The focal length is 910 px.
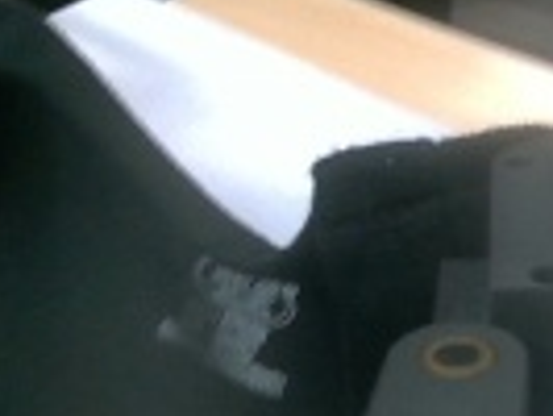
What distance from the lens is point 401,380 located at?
0.068m

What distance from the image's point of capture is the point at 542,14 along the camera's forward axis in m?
1.827

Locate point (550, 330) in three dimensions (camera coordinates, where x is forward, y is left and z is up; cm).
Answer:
(7.4, -2.3, -1.1)

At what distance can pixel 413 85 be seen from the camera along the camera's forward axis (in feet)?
1.645

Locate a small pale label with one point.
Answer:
(226, 322)

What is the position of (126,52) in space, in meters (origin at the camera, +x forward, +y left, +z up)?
(0.544, 0.080, 0.089)

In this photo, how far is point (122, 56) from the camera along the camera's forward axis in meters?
0.542

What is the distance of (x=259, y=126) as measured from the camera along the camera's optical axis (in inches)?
18.16

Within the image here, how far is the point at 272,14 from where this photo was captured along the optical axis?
59.2cm

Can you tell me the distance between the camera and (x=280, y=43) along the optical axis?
0.561m

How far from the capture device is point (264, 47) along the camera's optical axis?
0.522 meters
